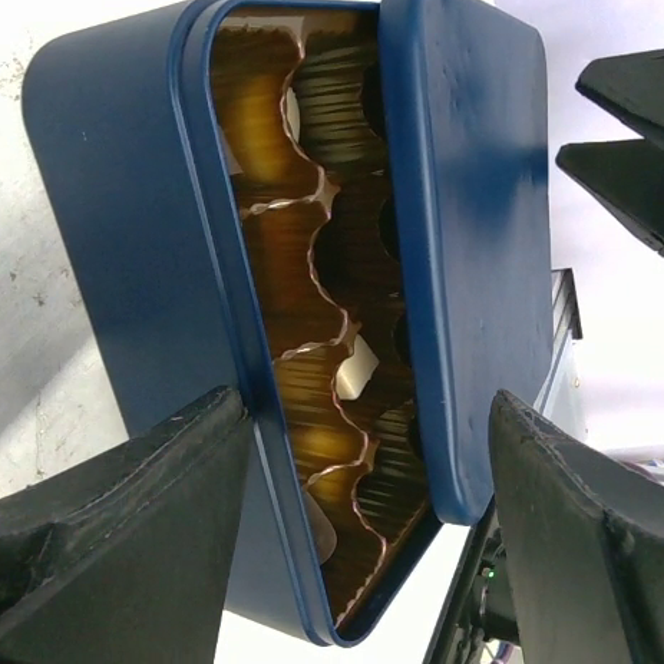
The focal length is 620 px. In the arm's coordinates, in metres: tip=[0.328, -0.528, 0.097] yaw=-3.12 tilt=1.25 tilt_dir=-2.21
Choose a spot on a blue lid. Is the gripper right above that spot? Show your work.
Blue lid: at (462, 53)
Going straight down, the gripper lands at: (146, 377)
Error right in the image ≈ 0.059 m
Error up in the image ≈ 0.102 m
Image right, in the arm's axes = (cos(yaw), sin(yaw)) = (cos(-3.12), sin(-3.12)) = (-1.000, -0.022)
Image up, in the arm's axes = (-sin(yaw), cos(yaw)) = (0.022, -1.000)
Move = error right × image right + error up × image up = 0.059 × (-1.000, -0.022) + 0.102 × (0.022, -1.000) = (-0.057, -0.103) m
Target = tip + move = (0.328, -0.528) + (-0.057, -0.103) = (0.271, -0.631) m
Length of the move = √((-0.057)² + (-0.103)²) = 0.118 m
Lined up (within 0.02 m)? 0.118 ≥ 0.02, so no
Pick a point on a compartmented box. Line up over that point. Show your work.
Compartmented box: at (288, 144)
Going straight down, the gripper lands at: (146, 377)
Error right in the image ≈ 0.013 m
Error up in the image ≈ 0.067 m
Image right, in the arm's axes = (cos(yaw), sin(yaw)) = (cos(-3.12), sin(-3.12)) = (-1.000, -0.022)
Image up, in the arm's axes = (-sin(yaw), cos(yaw)) = (0.022, -1.000)
Move = error right × image right + error up × image up = 0.013 × (-1.000, -0.022) + 0.067 × (0.022, -1.000) = (-0.012, -0.067) m
Target = tip + move = (0.328, -0.528) + (-0.012, -0.067) = (0.316, -0.595) m
Length of the move = √((-0.012)² + (-0.067)²) = 0.068 m
Already lined up (within 0.02 m)? 0.068 ≥ 0.02, so no
